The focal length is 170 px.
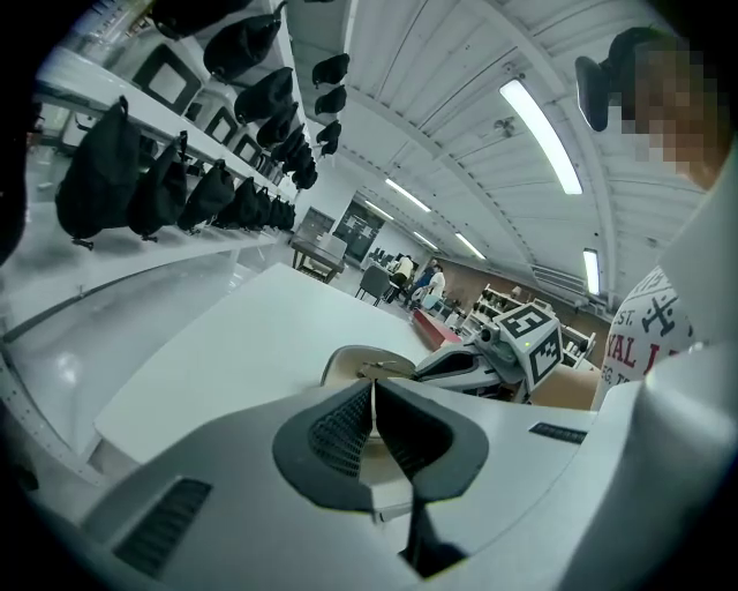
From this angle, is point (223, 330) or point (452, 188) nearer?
point (223, 330)

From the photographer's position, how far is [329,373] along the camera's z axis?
18.3 centimetres

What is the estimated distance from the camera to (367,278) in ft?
8.415

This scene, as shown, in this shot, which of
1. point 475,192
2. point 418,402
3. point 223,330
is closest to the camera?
point 418,402

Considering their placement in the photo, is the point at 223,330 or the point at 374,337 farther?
the point at 374,337

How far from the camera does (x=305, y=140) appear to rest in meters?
0.862

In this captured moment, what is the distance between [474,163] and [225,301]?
3.100 metres

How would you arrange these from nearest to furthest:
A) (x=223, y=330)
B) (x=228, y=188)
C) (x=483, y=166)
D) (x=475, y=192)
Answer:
(x=223, y=330)
(x=228, y=188)
(x=483, y=166)
(x=475, y=192)

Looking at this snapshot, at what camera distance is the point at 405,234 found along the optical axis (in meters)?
4.476

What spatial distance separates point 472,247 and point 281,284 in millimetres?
4720

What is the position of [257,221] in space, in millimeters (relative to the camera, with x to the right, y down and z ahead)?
(-618, -397, 820)

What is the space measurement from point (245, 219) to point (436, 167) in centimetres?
323.4

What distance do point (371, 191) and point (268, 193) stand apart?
3.897 meters

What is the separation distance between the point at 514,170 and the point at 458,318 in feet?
11.837

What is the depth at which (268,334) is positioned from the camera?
240mm

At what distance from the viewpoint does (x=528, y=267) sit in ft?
10.281

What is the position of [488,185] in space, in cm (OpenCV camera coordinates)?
(188.3, -172.6, 220.4)

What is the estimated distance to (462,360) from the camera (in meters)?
0.216

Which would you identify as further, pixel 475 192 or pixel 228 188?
pixel 475 192

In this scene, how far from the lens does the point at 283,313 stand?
1.030 feet

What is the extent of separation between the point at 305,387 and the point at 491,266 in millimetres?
5356

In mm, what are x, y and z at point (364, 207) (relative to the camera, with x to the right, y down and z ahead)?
(-138, -2235, 4246)

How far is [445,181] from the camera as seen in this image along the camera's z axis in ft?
9.351
